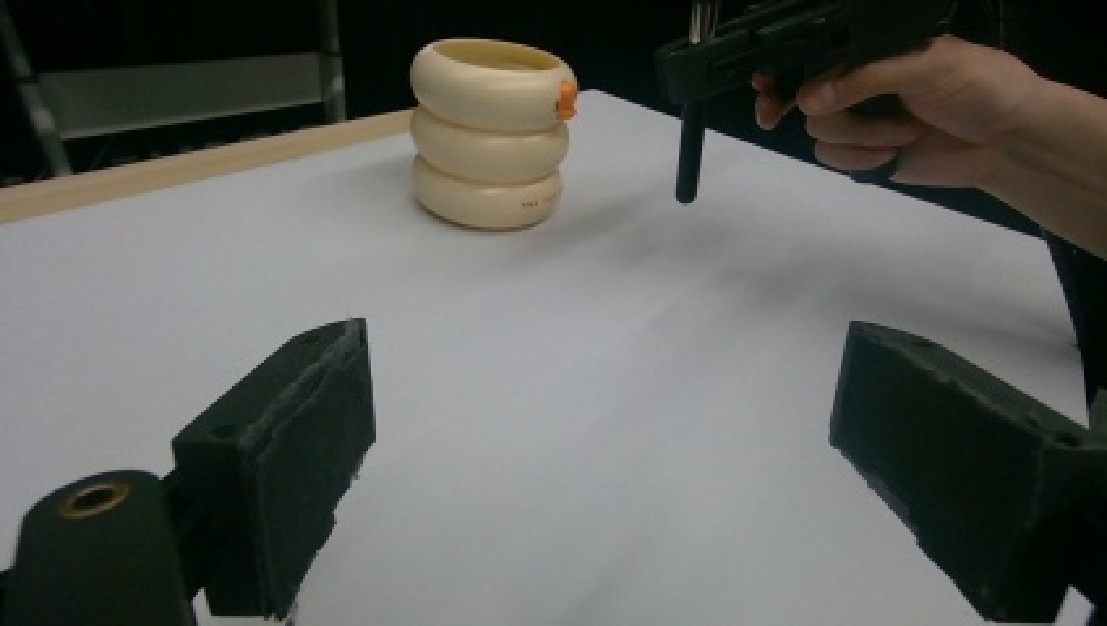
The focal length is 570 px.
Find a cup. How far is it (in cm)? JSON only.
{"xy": [494, 87], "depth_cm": 31.5}
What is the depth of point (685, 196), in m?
0.313
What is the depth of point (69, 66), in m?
1.306
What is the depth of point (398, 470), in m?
0.215
